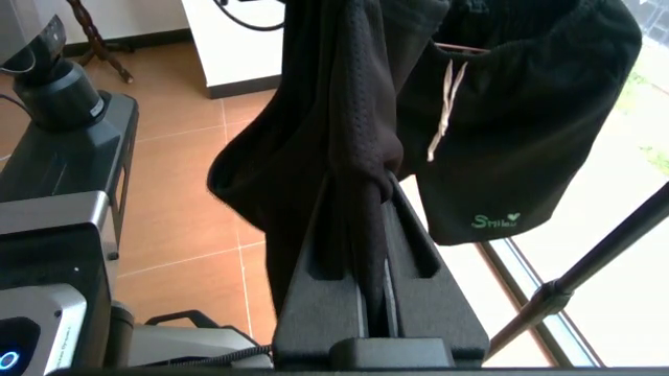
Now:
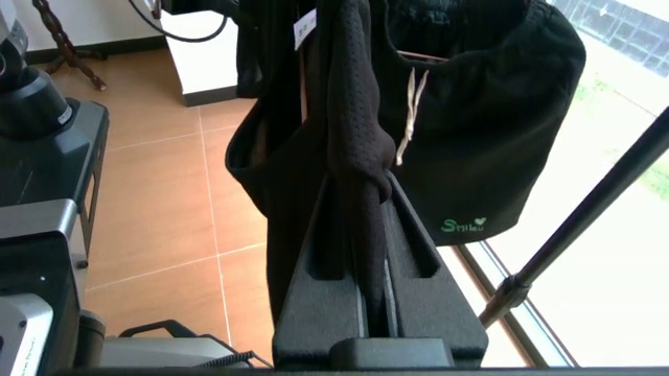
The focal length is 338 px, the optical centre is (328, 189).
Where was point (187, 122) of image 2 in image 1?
[210, 115]
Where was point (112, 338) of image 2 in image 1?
[139, 326]
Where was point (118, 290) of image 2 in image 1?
[144, 279]
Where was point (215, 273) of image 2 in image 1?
[237, 264]
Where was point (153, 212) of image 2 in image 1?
[177, 203]
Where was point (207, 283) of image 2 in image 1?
[229, 274]
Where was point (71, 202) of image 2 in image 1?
[103, 194]
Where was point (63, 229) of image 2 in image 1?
[95, 220]
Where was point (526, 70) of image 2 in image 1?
[573, 62]
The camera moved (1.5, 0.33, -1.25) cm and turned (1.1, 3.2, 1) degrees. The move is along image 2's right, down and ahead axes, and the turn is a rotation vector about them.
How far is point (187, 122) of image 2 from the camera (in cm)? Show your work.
Same point in image 1: (210, 115)
Lens distortion: small
Without the rotation = (210, 115) rotated by (-1.1, -3.2, -1) degrees = (188, 123)
Shift in x = 188 − 187 = 1 px, too small to triangulate
Depth by eye ≈ 188.6 cm
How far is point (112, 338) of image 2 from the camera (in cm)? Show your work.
Same point in image 1: (139, 326)
Lens distortion: small
Without the rotation = (139, 326) rotated by (-1.1, -3.2, -1) degrees = (114, 342)
Shift in y = 342 − 338 = 4 px, too small to triangulate
Depth by eye ≈ 90.3 cm
